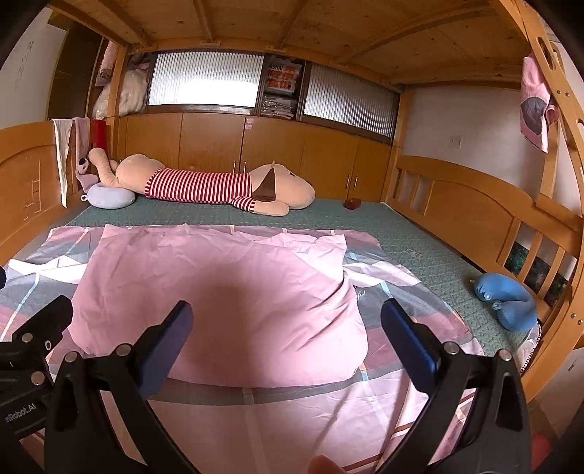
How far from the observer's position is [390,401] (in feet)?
0.671

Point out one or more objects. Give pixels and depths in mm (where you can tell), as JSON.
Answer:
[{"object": "green mattress cover", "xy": [419, 237], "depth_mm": 953}, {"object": "slatted wooden rail", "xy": [475, 207], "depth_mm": 798}, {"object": "wooden plank ceiling", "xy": [292, 21]}, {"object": "pink folded cloth", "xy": [218, 291]}, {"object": "blue plush toy", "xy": [506, 300]}, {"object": "plaid bed sheet", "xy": [394, 277]}]

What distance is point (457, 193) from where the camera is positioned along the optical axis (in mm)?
902

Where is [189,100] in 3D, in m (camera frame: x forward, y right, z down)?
(1.080, -0.597, -0.830)

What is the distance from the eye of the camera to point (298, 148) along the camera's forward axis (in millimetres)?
1285

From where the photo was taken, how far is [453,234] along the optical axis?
939 millimetres

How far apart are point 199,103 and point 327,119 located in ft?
2.682

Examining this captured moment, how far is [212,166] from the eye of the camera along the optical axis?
1.206 metres

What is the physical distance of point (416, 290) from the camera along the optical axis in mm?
484

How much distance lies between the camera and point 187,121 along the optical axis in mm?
1071

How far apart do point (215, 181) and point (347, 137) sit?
0.886 meters

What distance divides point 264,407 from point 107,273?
30.4cm

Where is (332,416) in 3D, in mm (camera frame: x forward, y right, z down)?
(190, 49, 201)

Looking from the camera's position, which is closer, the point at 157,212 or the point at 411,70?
the point at 157,212

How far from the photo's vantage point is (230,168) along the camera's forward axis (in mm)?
1238

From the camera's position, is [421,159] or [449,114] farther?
[421,159]

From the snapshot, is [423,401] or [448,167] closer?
[423,401]

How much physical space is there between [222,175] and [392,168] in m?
1.139
